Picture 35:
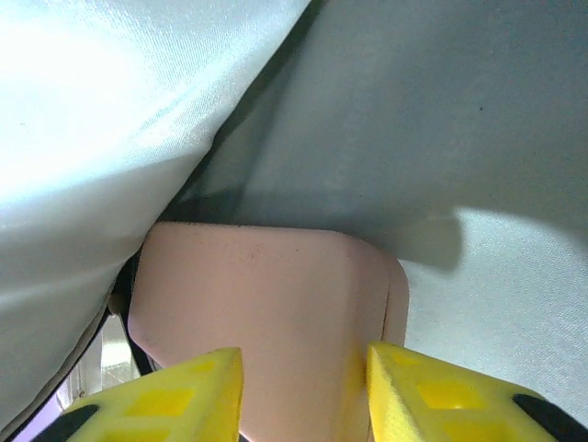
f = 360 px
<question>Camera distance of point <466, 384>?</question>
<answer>Its depth is about 6.9 cm.</answer>
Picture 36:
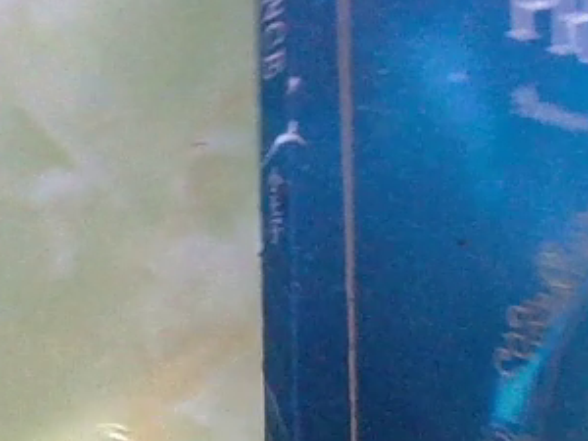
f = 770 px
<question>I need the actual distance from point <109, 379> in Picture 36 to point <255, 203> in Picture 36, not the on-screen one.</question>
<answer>About 3.4 cm, straight-line.</answer>
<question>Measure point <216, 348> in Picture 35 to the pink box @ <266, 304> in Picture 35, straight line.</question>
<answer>It comes to 3.3 cm.</answer>
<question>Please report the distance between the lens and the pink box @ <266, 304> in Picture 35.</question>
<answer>Roughly 11.2 cm from the viewpoint.</answer>
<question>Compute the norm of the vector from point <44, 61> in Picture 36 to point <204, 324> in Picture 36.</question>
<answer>About 4.3 cm apart.</answer>
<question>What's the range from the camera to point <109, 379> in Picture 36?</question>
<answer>That's 11.6 cm.</answer>
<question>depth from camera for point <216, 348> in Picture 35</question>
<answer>Looks like 12.8 cm.</answer>
